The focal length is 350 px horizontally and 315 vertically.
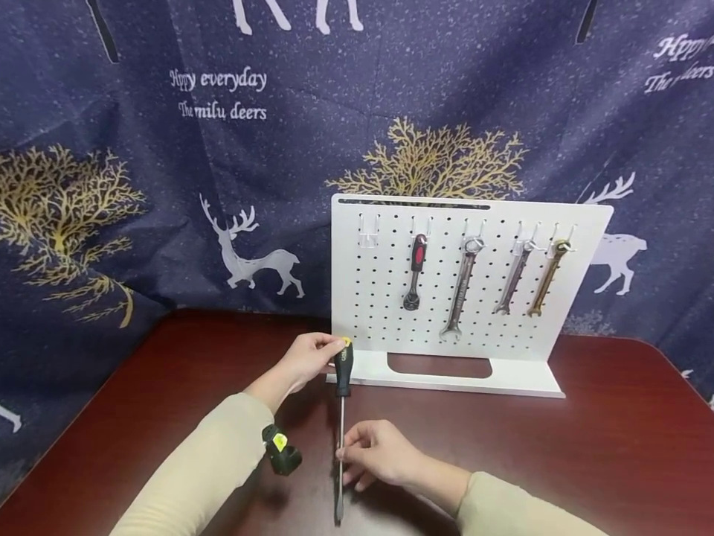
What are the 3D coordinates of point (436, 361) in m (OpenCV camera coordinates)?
(0.149, 0.195, 0.656)

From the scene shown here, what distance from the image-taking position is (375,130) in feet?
1.465

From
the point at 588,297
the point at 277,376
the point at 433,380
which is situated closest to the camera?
the point at 277,376

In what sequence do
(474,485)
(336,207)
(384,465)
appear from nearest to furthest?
(474,485) → (384,465) → (336,207)

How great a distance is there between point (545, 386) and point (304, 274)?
0.469 m

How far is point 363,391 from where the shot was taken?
58.2 centimetres

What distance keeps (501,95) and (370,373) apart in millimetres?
498

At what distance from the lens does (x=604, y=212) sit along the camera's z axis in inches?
19.48

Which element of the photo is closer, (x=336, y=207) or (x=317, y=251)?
(x=336, y=207)

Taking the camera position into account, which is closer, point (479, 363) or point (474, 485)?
point (474, 485)

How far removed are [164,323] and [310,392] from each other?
0.367 m

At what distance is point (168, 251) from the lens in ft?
2.034

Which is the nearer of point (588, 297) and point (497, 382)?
point (497, 382)

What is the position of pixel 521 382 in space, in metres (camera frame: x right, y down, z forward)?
(0.283, 0.219, 0.602)

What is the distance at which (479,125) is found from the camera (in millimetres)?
478

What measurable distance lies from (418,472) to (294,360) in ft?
0.676

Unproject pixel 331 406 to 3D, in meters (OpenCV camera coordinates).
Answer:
(-0.040, 0.244, 0.553)

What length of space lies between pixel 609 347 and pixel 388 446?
1.819ft

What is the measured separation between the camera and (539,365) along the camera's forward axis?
636 millimetres

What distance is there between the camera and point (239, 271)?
61.2cm

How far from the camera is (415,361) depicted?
0.663 meters

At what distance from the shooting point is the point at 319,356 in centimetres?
48.5

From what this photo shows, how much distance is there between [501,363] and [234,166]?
581mm
